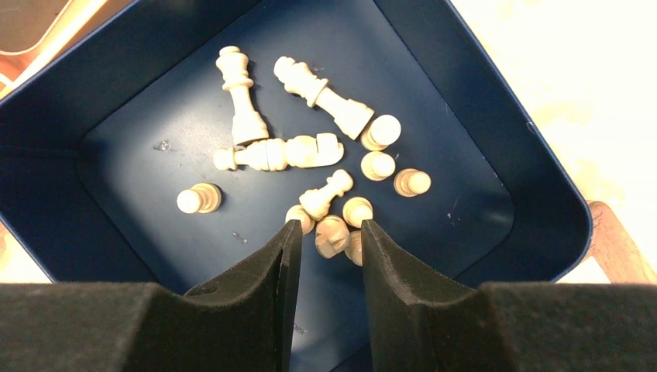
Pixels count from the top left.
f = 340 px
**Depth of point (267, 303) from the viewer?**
About 7.4 cm

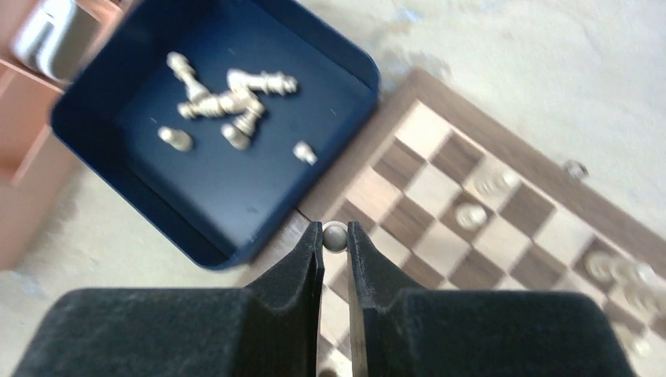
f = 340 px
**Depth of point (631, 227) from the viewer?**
About 23.5 cm

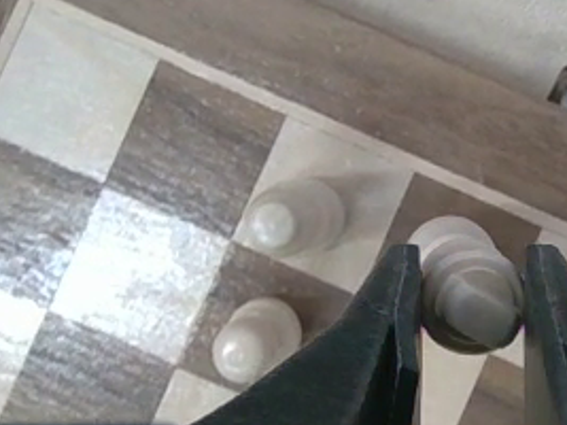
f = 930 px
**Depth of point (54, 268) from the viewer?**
About 21.7 cm

